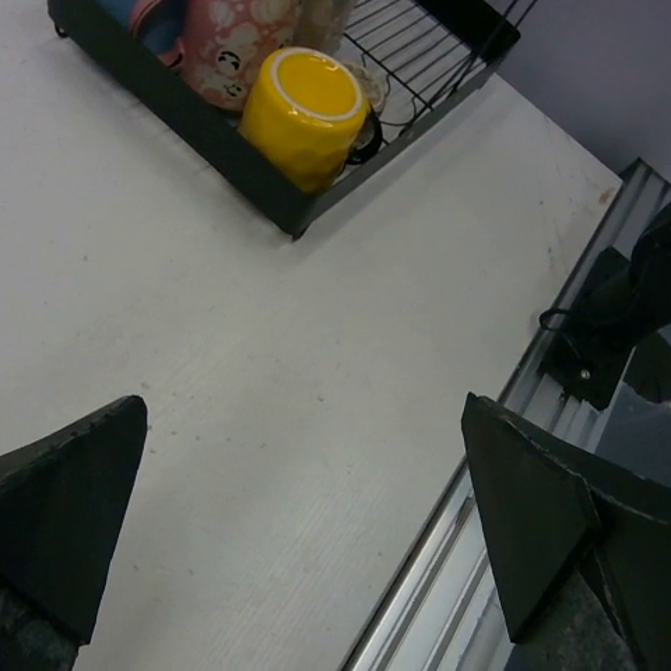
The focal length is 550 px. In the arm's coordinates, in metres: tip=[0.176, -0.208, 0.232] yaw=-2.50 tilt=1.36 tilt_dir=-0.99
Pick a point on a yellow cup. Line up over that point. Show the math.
Yellow cup: pixel (306, 112)
Going straight down, the gripper lands at: (193, 549)
Gap right in the image ≈ 0.029 m
Gap up in the image ≈ 0.266 m
Image right, in the arm's axes = (cos(yaw), sin(yaw)) = (cos(-2.50), sin(-2.50)) = (-0.801, -0.598)
Image up, in the arm's axes = (-sin(yaw), cos(yaw)) = (0.598, -0.801)
Move = gap right × image right + gap up × image up = 0.029 × (-0.801, -0.598) + 0.266 × (0.598, -0.801) = (0.136, -0.230) m
Target = tip + move = (0.176, -0.208) + (0.136, -0.230) = (0.312, -0.438) m
Distance to move = √(0.136² + (-0.230)²) = 0.267 m
Lined up before the move (within 0.02 m)? 0.267 ≥ 0.02, so no
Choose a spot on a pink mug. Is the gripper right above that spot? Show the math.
Pink mug: pixel (228, 38)
Going straight down, the gripper lands at: (193, 549)
Gap right in the image ≈ -0.030 m (measured parallel to the ground, though from here the point appears right of the landing spot)
Gap up in the image ≈ 0.341 m
Image right, in the arm's axes = (cos(yaw), sin(yaw)) = (cos(-2.50), sin(-2.50)) = (-0.801, -0.598)
Image up, in the arm's axes = (-sin(yaw), cos(yaw)) = (0.598, -0.801)
Move = gap right × image right + gap up × image up = -0.030 × (-0.801, -0.598) + 0.341 × (0.598, -0.801) = (0.228, -0.255) m
Target = tip + move = (0.176, -0.208) + (0.228, -0.255) = (0.404, -0.463) m
Distance to move = √(0.228² + (-0.255)²) = 0.342 m
Lined up (within 0.02 m)? 0.342 ≥ 0.02, so no
